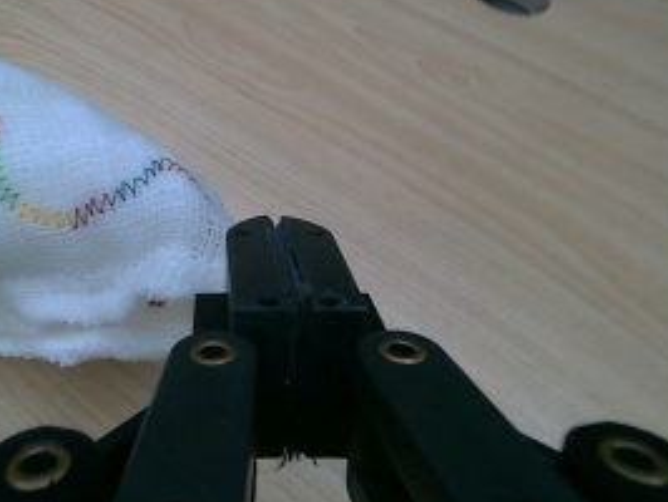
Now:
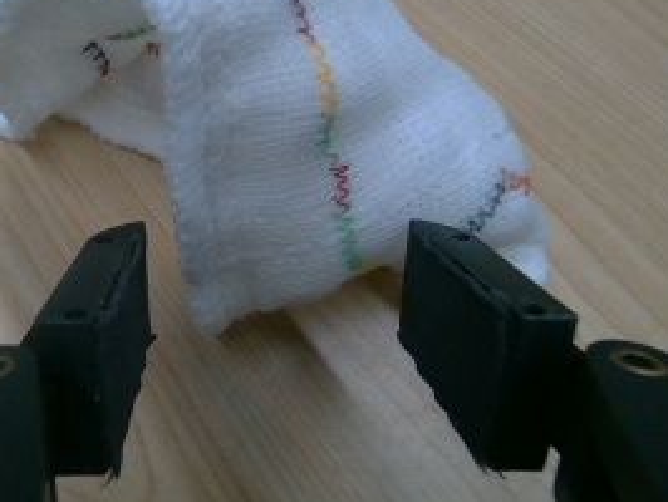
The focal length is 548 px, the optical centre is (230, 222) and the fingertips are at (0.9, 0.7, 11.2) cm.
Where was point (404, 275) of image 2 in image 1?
[163, 478]
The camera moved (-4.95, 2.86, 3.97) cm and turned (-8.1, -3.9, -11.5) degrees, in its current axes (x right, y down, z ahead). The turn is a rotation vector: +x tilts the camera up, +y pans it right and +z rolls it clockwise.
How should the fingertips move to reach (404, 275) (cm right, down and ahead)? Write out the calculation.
Same point in image 1: (163, 478)
Lens distortion: small
Corrected for the turn = (163, 478) rotated by (8.1, 3.9, 11.5) degrees = (164, 374)
Shift in x = 164 - 404 = -240 px
Pixels from centre = 164 - 230 = -66 px
Depth = (focal length * move right - pixels from centre * move ahead) / shift = (548 * (-4.95) - (-66) * 3.97) / (-240) = (-2712.6 - (-262.02)) / (-240) = -2450.58 / (-240) = 10.2 cm
Right of the camera = (x - centre x) * depth / focal length = (404 - 230) * 10.2 / 548 = 3.2 cm
Down from the camera = (y - centre y) * depth / focal length = (275 - 222) * 10.2 / 548 = 1.0 cm
Offset = (right, down, depth) - fingertips = (3.2, 1.0, 10.2) - (0.9, 0.7, 11.2) = (2.3, 0.3, -1.0) cm
Would the fingertips close on that exact spot? maybe
